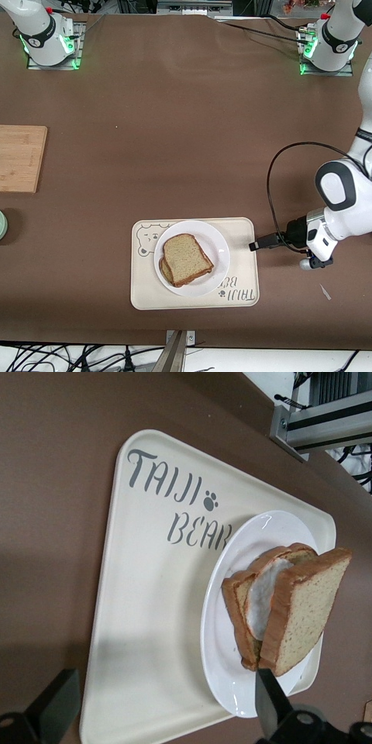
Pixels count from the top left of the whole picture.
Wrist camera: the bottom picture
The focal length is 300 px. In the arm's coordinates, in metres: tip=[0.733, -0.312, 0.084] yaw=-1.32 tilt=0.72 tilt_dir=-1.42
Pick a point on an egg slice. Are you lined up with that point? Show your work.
Egg slice: at (258, 597)
Where the gripper would land if lowered vertically: (100, 631)
Error right in the picture ≈ 0.160 m
Error up in the picture ≈ 0.001 m
Picture right, in the arm's axes = (cos(yaw), sin(yaw)) = (cos(-1.32), sin(-1.32)) = (0.248, -0.969)
Picture up, in the arm's axes = (-sin(yaw), cos(yaw)) = (0.969, 0.248)
Move = error right * picture right + error up * picture up = 0.160 * (0.248, -0.969) + 0.001 * (0.969, 0.248) = (0.041, -0.155) m
Target = tip + move = (0.733, -0.312) + (0.041, -0.155) = (0.774, -0.467) m
Distance to move = sqrt(0.041^2 + (-0.155)^2) = 0.160 m
Lined up (within 0.02 m)? 0.160 >= 0.02, so no
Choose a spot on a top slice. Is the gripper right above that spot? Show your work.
Top slice: at (308, 604)
Where the gripper would land if lowered vertically: (100, 631)
Error right in the picture ≈ 0.189 m
Error up in the picture ≈ -0.004 m
Picture right, in the arm's axes = (cos(yaw), sin(yaw)) = (cos(-1.32), sin(-1.32)) = (0.248, -0.969)
Picture up, in the arm's axes = (-sin(yaw), cos(yaw)) = (0.969, 0.248)
Move = error right * picture right + error up * picture up = 0.189 * (0.248, -0.969) + (-0.004) * (0.969, 0.248) = (0.043, -0.184) m
Target = tip + move = (0.733, -0.312) + (0.043, -0.184) = (0.776, -0.496) m
Distance to move = sqrt(0.043^2 + (-0.184)^2) = 0.189 m
Lined up (within 0.02 m)? 0.189 >= 0.02, so no
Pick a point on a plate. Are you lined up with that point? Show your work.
Plate: at (223, 659)
Where the gripper would land if lowered vertically: (100, 631)
Error right in the picture ≈ 0.136 m
Error up in the picture ≈ -0.069 m
Picture right, in the arm's axes = (cos(yaw), sin(yaw)) = (cos(-1.32), sin(-1.32)) = (0.248, -0.969)
Picture up, in the arm's axes = (-sin(yaw), cos(yaw)) = (0.969, 0.248)
Move = error right * picture right + error up * picture up = 0.136 * (0.248, -0.969) + (-0.069) * (0.969, 0.248) = (-0.033, -0.149) m
Target = tip + move = (0.733, -0.312) + (-0.033, -0.149) = (0.700, -0.461) m
Distance to move = sqrt((-0.033)^2 + (-0.149)^2) = 0.153 m
Lined up (within 0.02 m)? 0.153 >= 0.02, so no
